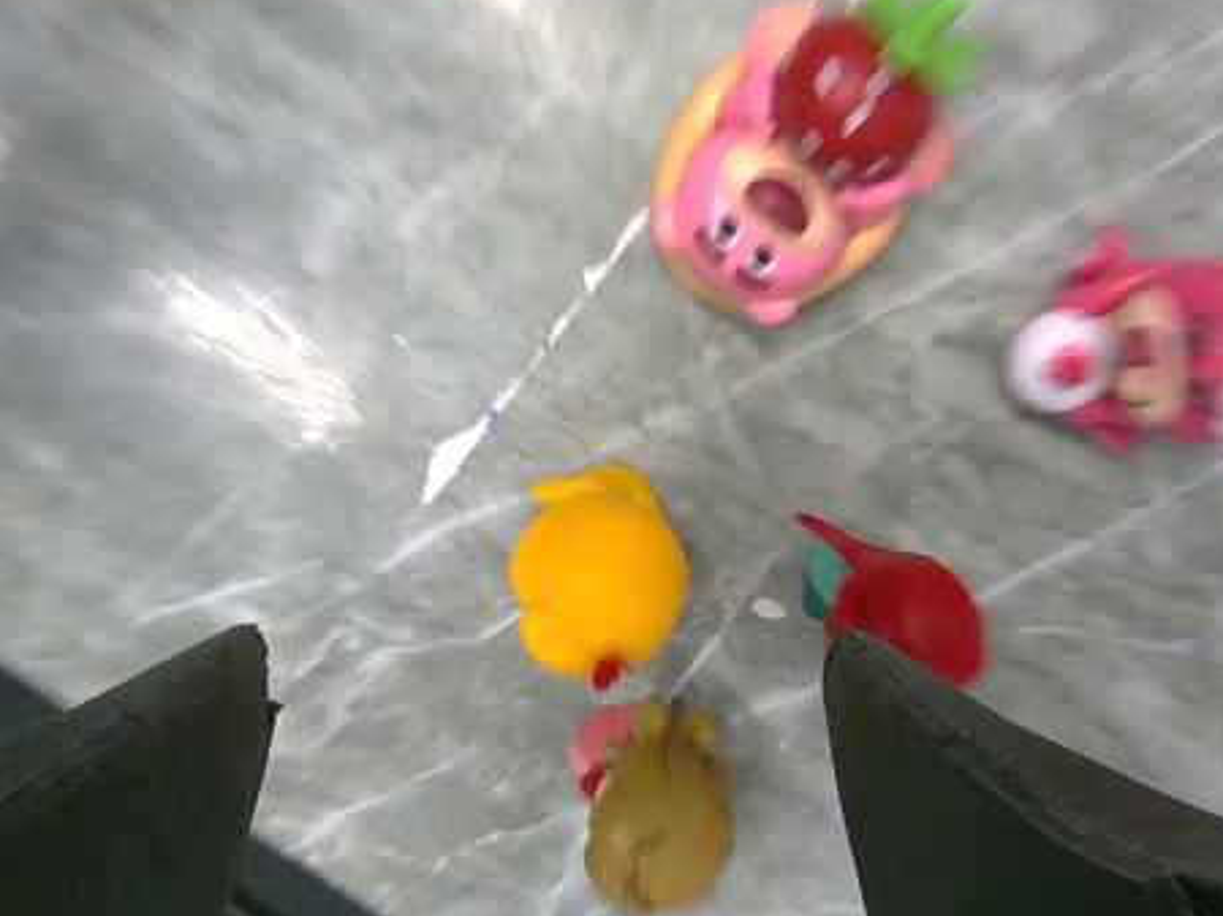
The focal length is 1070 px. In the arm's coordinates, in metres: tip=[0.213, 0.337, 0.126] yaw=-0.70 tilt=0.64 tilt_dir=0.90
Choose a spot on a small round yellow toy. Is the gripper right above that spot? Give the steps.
Small round yellow toy: at (596, 569)
Where the gripper would land: (567, 528)
Gap right in the image ~ 0.005 m
Gap up in the image ~ -0.006 m
Image right, in the arm's axes = (cos(yaw), sin(yaw)) = (cos(-0.70), sin(-0.70)) = (0.765, -0.644)
Image up, in the arm's axes = (-sin(yaw), cos(yaw)) = (0.644, 0.765)
Move = gap right * image right + gap up * image up = 0.005 * (0.765, -0.644) + (-0.006) * (0.644, 0.765) = (0.000, -0.008) m
Goal = tip + move = (0.213, 0.337) + (0.000, -0.008) = (0.213, 0.329) m
Distance to move = sqrt(0.000**2 + (-0.008)**2) = 0.008 m
Lined up (within 0.02 m)? 0.008 < 0.02, so yes
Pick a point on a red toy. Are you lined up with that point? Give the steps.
Red toy: at (1199, 351)
Where the gripper would land: (567, 528)
Gap right in the image ~ 0.121 m
Gap up in the image ~ 0.038 m
Image right, in the arm's axes = (cos(yaw), sin(yaw)) = (cos(-0.70), sin(-0.70)) = (0.765, -0.644)
Image up, in the arm's axes = (-sin(yaw), cos(yaw)) = (0.644, 0.765)
Move = gap right * image right + gap up * image up = 0.121 * (0.765, -0.644) + 0.038 * (0.644, 0.765) = (0.117, -0.049) m
Goal = tip + move = (0.213, 0.337) + (0.117, -0.049) = (0.330, 0.288) m
Distance to move = sqrt(0.117**2 + (-0.049)**2) = 0.127 m
Lined up (within 0.02 m)? 0.127 >= 0.02, so no
